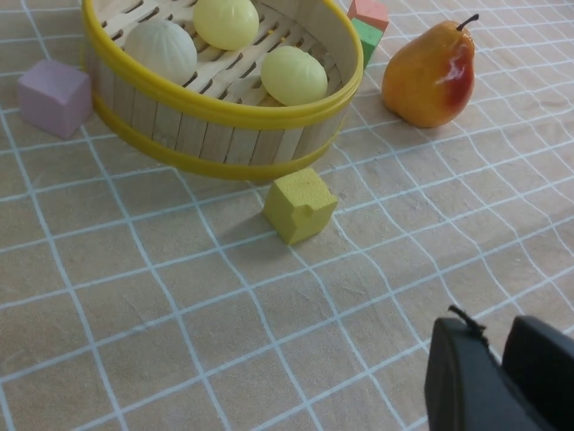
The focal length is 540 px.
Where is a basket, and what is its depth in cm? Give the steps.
Location: (210, 126)
Endpoints: (93, 90), (356, 90)
Size in the image = 356 - 93 = 263 px
True size ≈ 19.3 cm
Distance = focal length × true size / size in the image = 540 × 19.3 / 263 = 39.6 cm
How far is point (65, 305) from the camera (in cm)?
30.2
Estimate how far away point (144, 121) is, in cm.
37.3
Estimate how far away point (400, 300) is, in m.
0.372
